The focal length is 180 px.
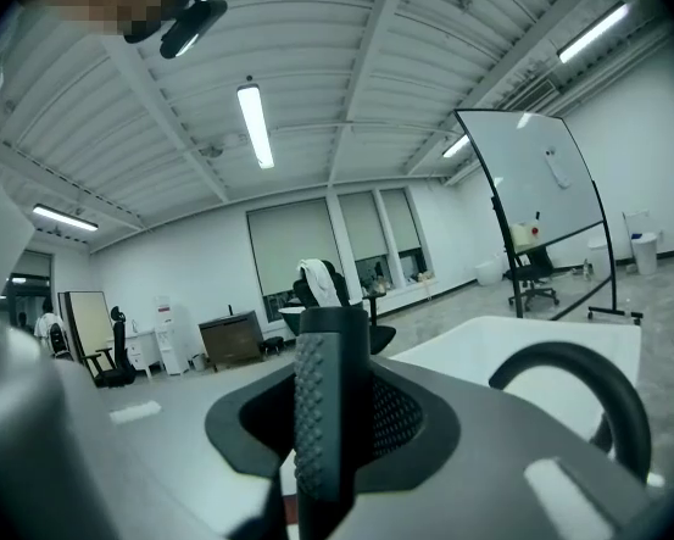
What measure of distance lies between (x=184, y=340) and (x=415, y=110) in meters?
5.297

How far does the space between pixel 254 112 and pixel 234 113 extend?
18.55 inches

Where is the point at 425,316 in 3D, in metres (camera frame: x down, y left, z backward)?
(0.780, -1.482, -2.862)

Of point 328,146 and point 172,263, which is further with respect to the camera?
point 172,263

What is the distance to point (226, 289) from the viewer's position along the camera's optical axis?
304.7cm

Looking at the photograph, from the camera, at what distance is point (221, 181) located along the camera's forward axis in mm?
2542

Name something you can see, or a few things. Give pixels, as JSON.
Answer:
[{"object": "black ribbed shower-head handle", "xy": [324, 400]}]

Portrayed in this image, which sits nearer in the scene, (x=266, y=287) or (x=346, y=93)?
(x=346, y=93)

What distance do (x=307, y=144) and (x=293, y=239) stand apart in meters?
1.685

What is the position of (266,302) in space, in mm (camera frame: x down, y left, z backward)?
(612, 1306, -3268)

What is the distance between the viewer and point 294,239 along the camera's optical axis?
341.2cm

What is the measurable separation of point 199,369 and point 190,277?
165.1 centimetres

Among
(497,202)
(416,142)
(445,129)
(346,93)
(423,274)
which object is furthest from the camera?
(423,274)

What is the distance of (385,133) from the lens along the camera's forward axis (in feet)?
7.902

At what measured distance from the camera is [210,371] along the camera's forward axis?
2.330 m

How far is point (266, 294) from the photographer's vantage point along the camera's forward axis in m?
3.255

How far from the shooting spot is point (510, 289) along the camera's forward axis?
2.513 m

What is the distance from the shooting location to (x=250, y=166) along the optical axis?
245.6 centimetres
